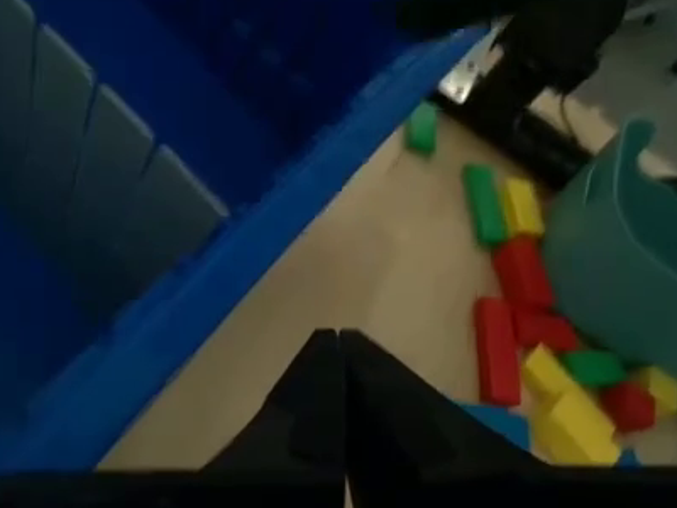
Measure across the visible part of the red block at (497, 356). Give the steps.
Physical span ≈ 9.1 cm
Edge pixels: (493, 299), (501, 405)
Span in the image = √((501 - 493)² + (405 - 299)²) = 106 px
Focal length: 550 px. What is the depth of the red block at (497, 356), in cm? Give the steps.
Distance = focal length × physical span / span in the image = 550 × 9.1 / 106 = 47.2 cm
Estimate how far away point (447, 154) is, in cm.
57.1
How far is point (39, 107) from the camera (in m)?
0.240
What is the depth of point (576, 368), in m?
0.472
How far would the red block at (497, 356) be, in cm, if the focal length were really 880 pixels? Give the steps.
Distance = focal length × physical span / span in the image = 880 × 9.1 / 106 = 75.5 cm
